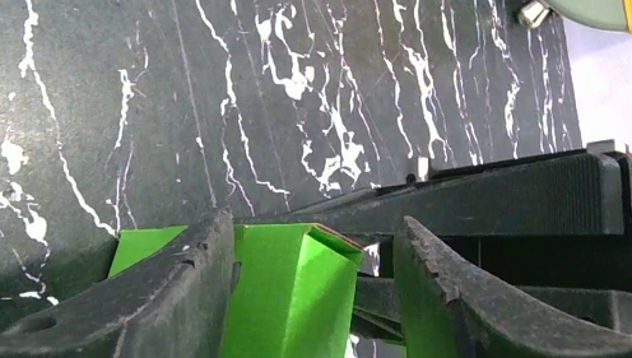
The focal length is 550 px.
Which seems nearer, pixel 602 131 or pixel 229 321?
pixel 229 321

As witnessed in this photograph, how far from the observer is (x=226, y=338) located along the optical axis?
0.483ft

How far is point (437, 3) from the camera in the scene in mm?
390

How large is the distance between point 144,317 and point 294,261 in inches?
2.78

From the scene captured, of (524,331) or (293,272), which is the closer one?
(524,331)

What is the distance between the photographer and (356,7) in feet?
1.005

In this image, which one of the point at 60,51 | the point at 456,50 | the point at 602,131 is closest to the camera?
the point at 60,51

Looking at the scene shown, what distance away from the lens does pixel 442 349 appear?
0.091 meters

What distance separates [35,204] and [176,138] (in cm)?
5.7

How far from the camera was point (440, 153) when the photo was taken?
37.3 centimetres

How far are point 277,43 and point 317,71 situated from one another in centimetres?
3.0

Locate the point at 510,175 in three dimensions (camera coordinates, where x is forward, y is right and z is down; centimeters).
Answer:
(15.9, 5.6, -0.1)

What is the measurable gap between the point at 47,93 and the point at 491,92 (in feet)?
1.217

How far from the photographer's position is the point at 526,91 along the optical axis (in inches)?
20.87

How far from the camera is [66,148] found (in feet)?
0.563

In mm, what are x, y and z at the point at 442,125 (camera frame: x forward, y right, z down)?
(379, 87, -37)

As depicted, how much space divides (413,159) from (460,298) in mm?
243

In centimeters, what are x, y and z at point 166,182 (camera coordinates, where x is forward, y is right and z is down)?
(19.9, -5.4, 0.1)

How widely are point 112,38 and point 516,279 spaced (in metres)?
0.152

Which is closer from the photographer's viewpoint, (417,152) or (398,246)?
(398,246)

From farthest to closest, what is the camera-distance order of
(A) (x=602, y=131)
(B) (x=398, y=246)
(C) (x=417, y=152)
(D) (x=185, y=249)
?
(A) (x=602, y=131) > (C) (x=417, y=152) > (B) (x=398, y=246) > (D) (x=185, y=249)

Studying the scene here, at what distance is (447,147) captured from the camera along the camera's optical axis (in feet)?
1.257

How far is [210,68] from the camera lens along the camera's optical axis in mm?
220
